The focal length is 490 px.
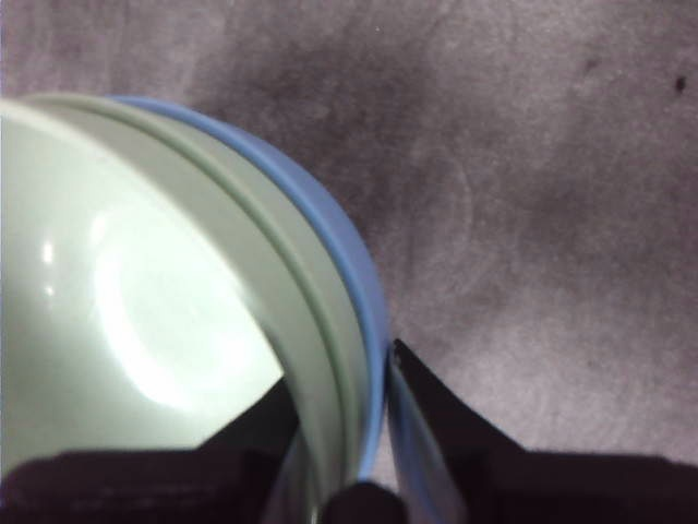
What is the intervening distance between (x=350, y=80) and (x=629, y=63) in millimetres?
84

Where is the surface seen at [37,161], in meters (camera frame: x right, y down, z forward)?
(-0.080, -0.025, 0.123)

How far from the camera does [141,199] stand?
135mm

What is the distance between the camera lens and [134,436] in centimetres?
15.1

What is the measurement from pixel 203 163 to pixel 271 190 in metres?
0.015

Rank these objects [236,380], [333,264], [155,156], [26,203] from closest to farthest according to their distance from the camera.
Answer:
[155,156], [333,264], [26,203], [236,380]

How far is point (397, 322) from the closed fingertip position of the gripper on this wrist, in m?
0.042

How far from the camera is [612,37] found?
140 mm

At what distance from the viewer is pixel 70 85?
208 millimetres

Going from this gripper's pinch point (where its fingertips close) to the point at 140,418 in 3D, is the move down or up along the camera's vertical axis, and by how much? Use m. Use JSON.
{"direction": "down", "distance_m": 0.023}

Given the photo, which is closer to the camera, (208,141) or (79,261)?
(208,141)

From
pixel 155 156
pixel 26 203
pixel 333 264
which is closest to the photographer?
pixel 155 156

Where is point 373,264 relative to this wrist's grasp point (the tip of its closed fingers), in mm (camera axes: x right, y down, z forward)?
(5, -25, 24)

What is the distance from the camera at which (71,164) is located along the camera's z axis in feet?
0.416

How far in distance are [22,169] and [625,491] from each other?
0.141 metres

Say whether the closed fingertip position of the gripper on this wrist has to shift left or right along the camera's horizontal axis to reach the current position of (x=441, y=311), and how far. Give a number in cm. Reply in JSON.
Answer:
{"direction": "right", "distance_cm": 2.9}

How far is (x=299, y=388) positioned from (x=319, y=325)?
1.5 cm

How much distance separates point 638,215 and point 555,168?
0.088 feet

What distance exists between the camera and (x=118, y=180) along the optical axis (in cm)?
13.2

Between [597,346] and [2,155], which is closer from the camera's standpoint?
[2,155]

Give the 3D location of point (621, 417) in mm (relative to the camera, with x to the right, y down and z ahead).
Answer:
(82, 49, 153)

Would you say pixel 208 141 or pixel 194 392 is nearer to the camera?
pixel 208 141

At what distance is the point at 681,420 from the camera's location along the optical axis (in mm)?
147

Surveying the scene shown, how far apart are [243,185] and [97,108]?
32 millimetres

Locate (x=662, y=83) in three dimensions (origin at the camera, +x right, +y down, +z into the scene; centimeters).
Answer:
(8.5, -4.9, 13.8)

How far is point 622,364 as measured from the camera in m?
0.151

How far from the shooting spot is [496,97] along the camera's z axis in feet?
0.501
